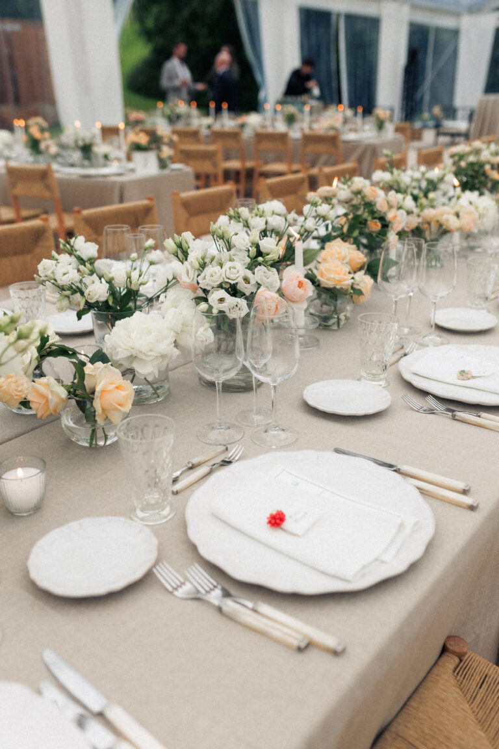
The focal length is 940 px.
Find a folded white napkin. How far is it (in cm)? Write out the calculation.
Location: (329, 530)
Opposite edges: (212, 498), (399, 546)
Span in the image = √((399 - 212)² + (546 - 498)²) = 193 px
Real span ≈ 22.2 cm
Distance = focal length × real span / span in the image = 940 × 22.2 / 193 = 108.1 cm
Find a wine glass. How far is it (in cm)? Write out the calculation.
Location: (272, 360)
Opposite edges: (272, 299), (273, 447)
Span in the image = √((273 - 272)² + (447 - 299)²) = 148 px
Real span ≈ 19.9 cm
Distance = focal length × real span / span in the image = 940 × 19.9 / 148 = 126.4 cm
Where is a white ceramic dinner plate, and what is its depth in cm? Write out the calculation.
Location: (280, 565)
Opposite edges: (188, 528), (430, 511)
Span in the image = √((430 - 188)² + (528 - 511)²) = 243 px
Real span ≈ 28.4 cm
Distance = focal length × real span / span in the image = 940 × 28.4 / 243 = 109.9 cm
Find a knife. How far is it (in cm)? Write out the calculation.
Location: (413, 473)
Opposite edges: (334, 448), (468, 489)
Span in the image = √((468 - 334)² + (489 - 448)²) = 140 px
Real span ≈ 17.8 cm
Distance = focal length × real span / span in the image = 940 × 17.8 / 140 = 119.5 cm
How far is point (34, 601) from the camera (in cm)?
101.7
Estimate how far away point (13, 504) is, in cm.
115.2
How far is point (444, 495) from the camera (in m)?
1.162
